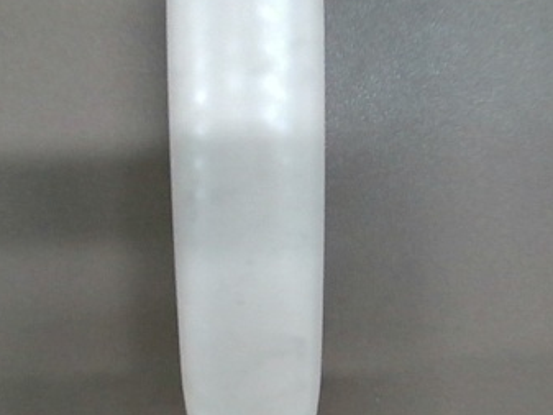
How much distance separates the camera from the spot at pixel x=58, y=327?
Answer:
21.2 cm
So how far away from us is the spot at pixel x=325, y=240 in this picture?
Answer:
21.0 cm
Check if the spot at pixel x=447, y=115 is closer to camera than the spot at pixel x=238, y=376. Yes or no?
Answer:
No
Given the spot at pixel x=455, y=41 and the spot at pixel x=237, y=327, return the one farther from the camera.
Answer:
The spot at pixel x=455, y=41
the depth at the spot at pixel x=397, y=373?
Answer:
21.5 cm
